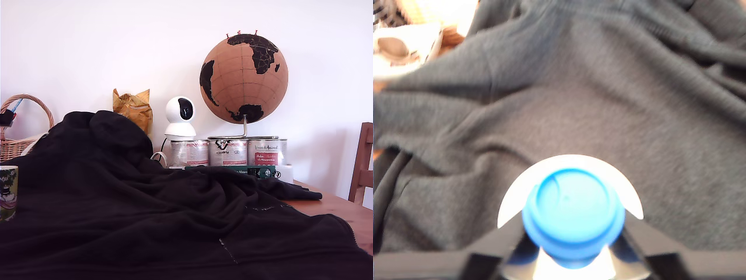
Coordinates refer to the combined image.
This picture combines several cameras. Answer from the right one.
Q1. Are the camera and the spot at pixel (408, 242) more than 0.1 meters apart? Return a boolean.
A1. True

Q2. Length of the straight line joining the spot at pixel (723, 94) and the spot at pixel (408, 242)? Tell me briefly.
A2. About 0.348 meters apart.

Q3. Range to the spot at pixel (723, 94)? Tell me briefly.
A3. Looks like 0.297 meters.

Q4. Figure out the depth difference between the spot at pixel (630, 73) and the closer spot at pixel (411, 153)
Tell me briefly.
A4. Estimated 0.067 meters.

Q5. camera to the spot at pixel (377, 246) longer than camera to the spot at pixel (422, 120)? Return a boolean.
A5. False

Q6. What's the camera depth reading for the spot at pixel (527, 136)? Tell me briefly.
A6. Its depth is about 0.302 meters.

